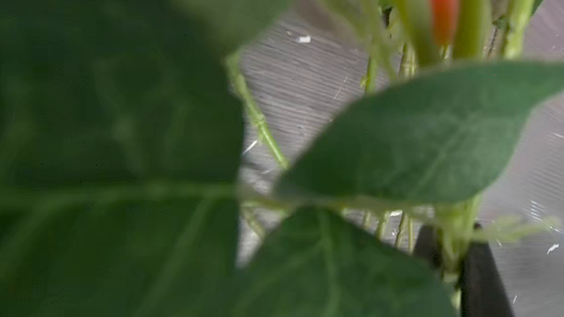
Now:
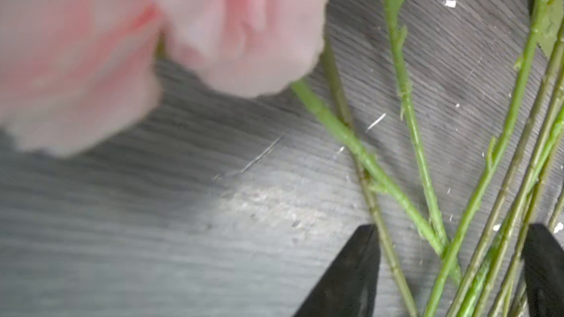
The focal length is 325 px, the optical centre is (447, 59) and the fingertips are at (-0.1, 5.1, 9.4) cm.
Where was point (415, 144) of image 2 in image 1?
[275, 155]
